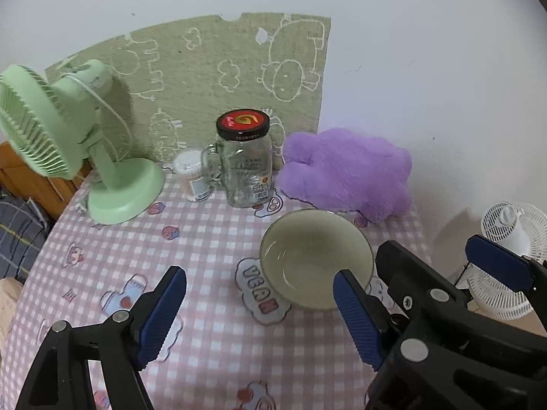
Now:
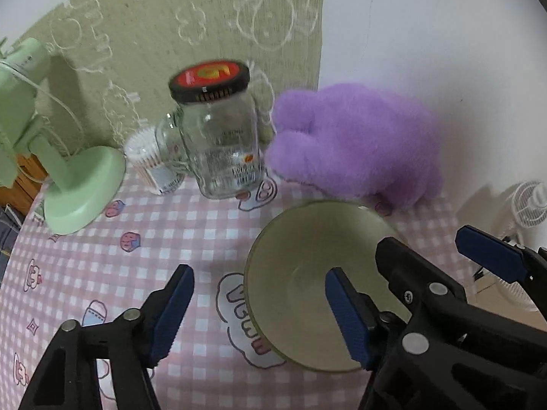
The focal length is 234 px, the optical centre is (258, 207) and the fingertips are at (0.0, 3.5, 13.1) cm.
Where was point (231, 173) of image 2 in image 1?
[251, 189]
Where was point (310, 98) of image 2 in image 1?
[311, 139]
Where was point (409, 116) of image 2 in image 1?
[379, 153]
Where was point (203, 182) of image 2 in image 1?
[230, 194]
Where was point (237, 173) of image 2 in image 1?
[256, 189]
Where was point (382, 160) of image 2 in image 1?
[357, 186]
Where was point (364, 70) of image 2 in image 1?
[352, 118]
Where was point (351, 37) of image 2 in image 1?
[343, 94]
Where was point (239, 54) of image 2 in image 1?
[262, 103]
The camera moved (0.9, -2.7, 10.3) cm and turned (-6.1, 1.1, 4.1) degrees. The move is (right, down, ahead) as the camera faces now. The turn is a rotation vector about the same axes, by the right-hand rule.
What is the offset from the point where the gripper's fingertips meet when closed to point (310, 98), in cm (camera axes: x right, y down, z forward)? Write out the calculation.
Match in image 1: (311, 139)
Lens distortion: too large to triangulate
Estimated depth ≈ 23.9 cm
Right of the camera ≈ 5.9 cm
Down from the camera ≈ -12.4 cm
From the fingertips = (right, down, depth) - fingertips = (5.9, -12.4, 23.9) - (0.0, 3.5, 13.1) = (5.9, -15.9, 10.8) cm
Is that point where the fingertips would close? no
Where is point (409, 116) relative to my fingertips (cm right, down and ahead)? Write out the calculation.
Match in image 1: (379, 153)
Lens distortion: too large to triangulate
Estimated depth ≈ 20.1 cm
Right of the camera ≈ 16.4 cm
Down from the camera ≈ -10.0 cm
From the fingertips = (right, down, depth) - fingertips = (16.4, -10.0, 20.1) - (0.0, 3.5, 13.1) = (16.4, -13.5, 7.0) cm
Is that point where the fingertips would close? no
